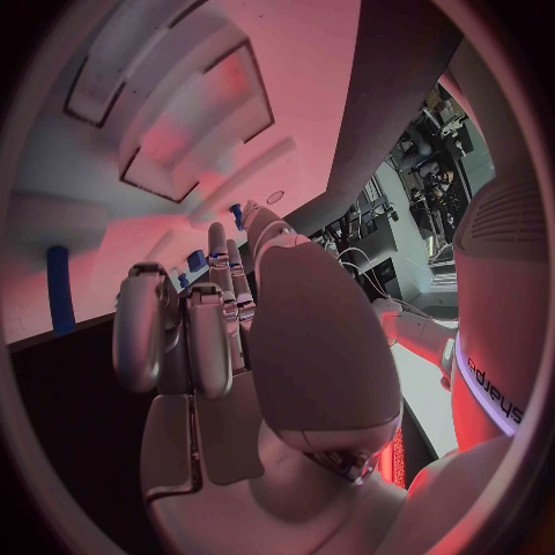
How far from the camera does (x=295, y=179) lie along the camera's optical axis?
0.166m

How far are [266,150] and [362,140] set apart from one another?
0.142 m

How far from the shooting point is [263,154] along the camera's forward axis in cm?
10.7

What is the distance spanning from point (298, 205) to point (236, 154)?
179mm

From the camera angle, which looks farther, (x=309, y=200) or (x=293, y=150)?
(x=309, y=200)

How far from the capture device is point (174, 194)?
0.072m

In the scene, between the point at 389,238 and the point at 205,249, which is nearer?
the point at 205,249

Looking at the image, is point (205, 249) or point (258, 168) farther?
point (205, 249)

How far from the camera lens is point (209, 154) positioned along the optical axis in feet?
0.220

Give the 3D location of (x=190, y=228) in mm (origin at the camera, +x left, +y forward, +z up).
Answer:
(84, 143, 40)

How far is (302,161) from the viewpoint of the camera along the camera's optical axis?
14.4 cm

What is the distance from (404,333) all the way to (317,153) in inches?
18.54

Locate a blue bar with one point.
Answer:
[59, 288]

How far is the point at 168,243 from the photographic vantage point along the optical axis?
0.140 m

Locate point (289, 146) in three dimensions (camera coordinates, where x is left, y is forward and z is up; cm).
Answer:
(-1.3, 11.1, 8.6)

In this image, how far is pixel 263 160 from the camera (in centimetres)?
11.0

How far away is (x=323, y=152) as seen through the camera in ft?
0.473

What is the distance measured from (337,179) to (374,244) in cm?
139.9
